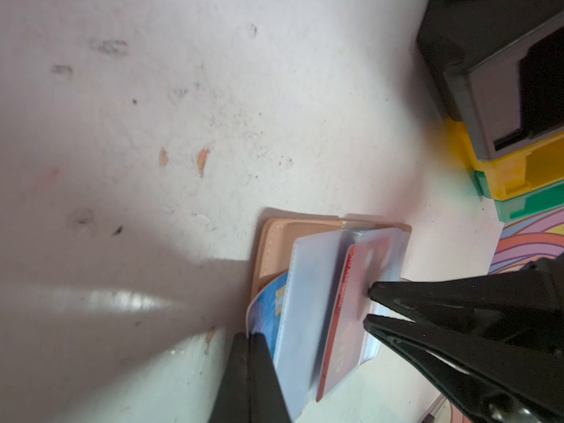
camera-nearest of the surface at x=514, y=334 and the surface at x=9, y=200: surface at x=9, y=200
the surface at x=50, y=382 depth from viewpoint (inches): 2.6
straight-line distance the surface at x=45, y=230 to the surface at x=9, y=200 (inches): 0.4
depth at the surface at x=45, y=230 (inches): 2.2
nearest to cam (the surface at x=486, y=346|the surface at x=89, y=382): surface at x=89, y=382
the surface at x=108, y=125 depth estimate (inches): 2.3
range the surface at x=89, y=382 to the surface at x=108, y=125 (inches): 2.7
